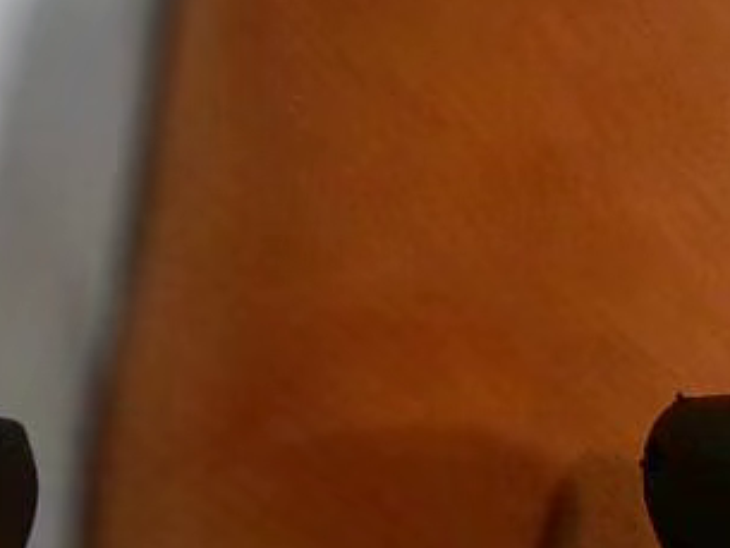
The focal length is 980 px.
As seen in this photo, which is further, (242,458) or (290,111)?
(290,111)

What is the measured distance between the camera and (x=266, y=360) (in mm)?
127

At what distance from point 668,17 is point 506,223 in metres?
0.043

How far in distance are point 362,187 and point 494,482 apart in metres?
0.045

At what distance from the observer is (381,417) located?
4.65 inches

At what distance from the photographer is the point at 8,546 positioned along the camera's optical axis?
3.59 inches

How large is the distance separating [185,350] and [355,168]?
35mm

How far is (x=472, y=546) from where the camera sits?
109mm

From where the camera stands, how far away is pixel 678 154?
0.134m

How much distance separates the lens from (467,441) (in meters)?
0.115

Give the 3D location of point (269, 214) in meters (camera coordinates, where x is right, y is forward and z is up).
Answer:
(-0.014, 0.137, 0.008)

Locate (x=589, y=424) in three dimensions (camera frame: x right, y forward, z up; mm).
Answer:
(26, 115, -18)

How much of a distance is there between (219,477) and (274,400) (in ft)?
0.040

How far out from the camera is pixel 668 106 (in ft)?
0.449

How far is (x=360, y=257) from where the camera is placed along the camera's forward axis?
12.9 centimetres

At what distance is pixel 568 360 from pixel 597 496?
0.66 inches

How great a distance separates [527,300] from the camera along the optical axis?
0.123 meters

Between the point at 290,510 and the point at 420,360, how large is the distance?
0.080ft

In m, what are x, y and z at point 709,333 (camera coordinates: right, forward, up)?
(0.043, 0.125, -0.008)
